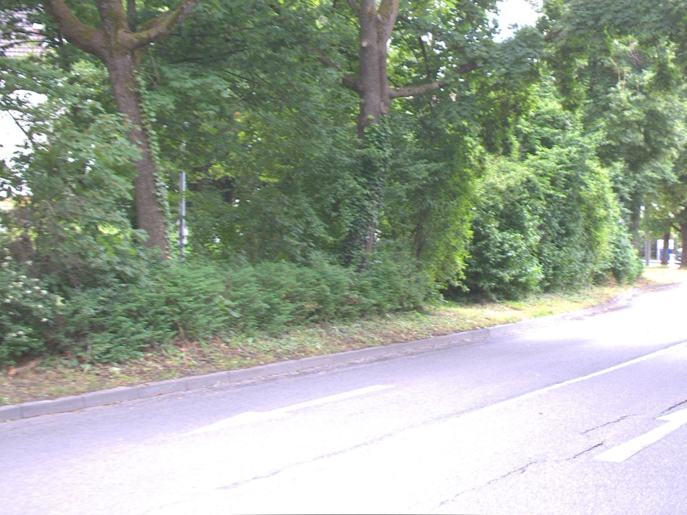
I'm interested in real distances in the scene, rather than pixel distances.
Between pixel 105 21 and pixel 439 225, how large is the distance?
337 inches

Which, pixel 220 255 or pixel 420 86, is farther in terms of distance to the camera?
pixel 420 86

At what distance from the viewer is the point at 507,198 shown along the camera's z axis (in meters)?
32.2

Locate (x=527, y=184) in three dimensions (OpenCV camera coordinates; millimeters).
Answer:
(4099, -1615, 32695)

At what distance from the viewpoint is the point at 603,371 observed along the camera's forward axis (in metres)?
18.4

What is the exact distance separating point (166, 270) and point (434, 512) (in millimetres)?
9463

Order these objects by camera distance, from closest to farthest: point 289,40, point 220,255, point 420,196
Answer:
point 289,40
point 220,255
point 420,196

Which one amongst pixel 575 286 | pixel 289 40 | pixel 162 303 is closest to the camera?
pixel 162 303

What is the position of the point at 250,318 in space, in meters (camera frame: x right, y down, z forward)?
(-1.20, 0.79, 19.17)

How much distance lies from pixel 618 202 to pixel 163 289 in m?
31.7

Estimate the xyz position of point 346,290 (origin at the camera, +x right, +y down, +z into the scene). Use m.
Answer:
(0.04, 0.49, 21.95)

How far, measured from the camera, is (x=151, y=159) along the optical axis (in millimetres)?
17799

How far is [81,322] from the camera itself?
15444mm

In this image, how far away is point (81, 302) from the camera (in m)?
15.3

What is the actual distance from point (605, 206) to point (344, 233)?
18791mm

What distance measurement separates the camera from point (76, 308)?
1521cm

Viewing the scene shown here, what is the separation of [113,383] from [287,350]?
4.47m

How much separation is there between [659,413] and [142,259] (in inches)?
240

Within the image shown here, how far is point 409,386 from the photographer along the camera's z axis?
1628 cm

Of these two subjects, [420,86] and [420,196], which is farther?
[420,86]

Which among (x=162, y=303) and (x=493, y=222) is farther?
(x=493, y=222)

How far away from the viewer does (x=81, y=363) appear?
15262 millimetres

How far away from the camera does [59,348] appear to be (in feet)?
50.8
